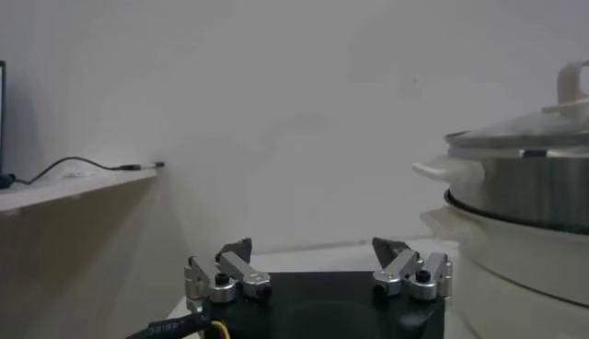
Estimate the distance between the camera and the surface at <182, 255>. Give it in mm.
The surface at <182, 255> sits about 668 millimetres away.

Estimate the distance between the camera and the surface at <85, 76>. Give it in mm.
The surface at <85, 76> sits about 648 millimetres away.

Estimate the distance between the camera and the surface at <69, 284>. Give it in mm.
The surface at <69, 284> sits about 677 millimetres away.

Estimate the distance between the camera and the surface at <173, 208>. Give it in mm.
The surface at <173, 208> sits about 661 millimetres away.

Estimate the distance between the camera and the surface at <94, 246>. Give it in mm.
The surface at <94, 246> sits about 669 millimetres away.

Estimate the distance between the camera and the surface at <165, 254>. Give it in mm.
The surface at <165, 254> sits about 668 millimetres away.

